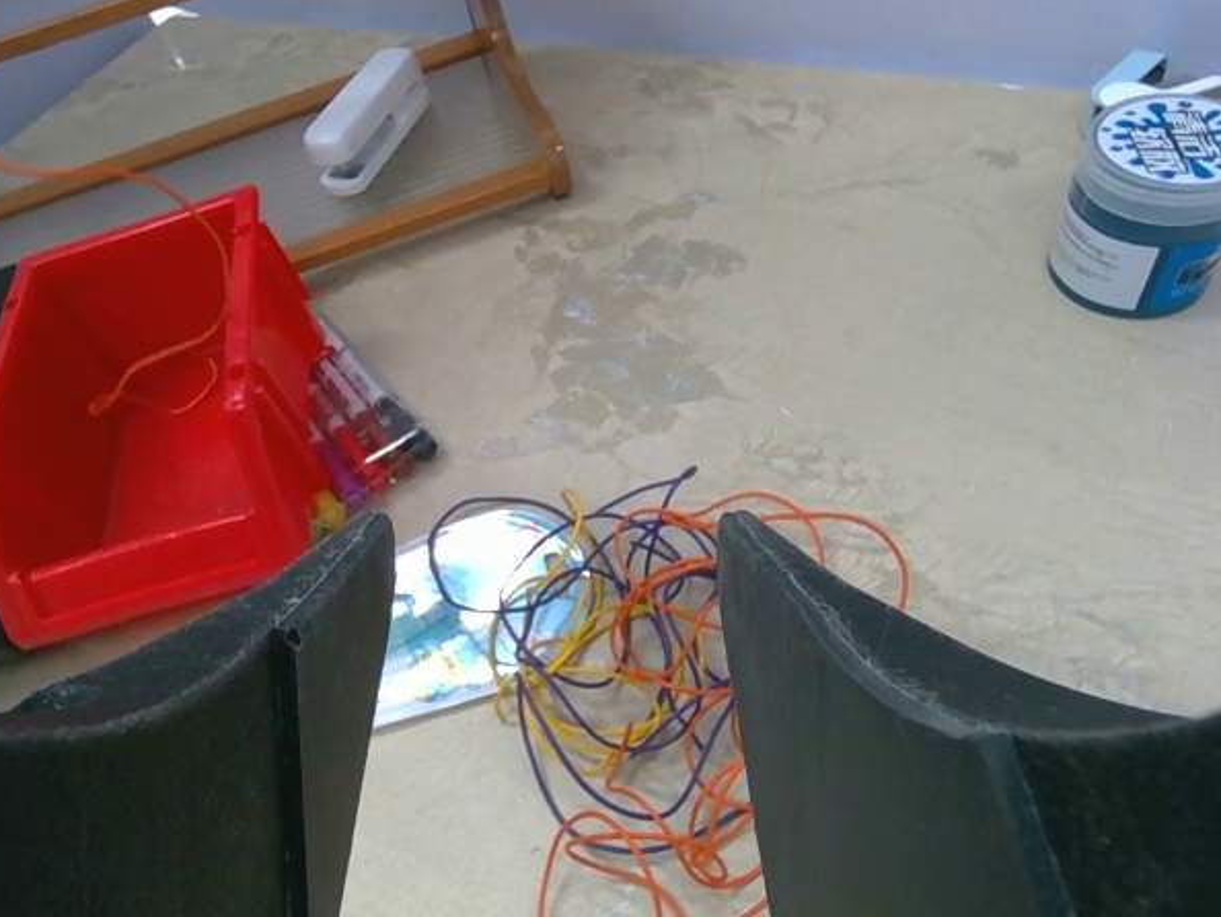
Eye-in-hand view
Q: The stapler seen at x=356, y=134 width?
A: About 45 millimetres
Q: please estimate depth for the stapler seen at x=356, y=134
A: About 508 millimetres
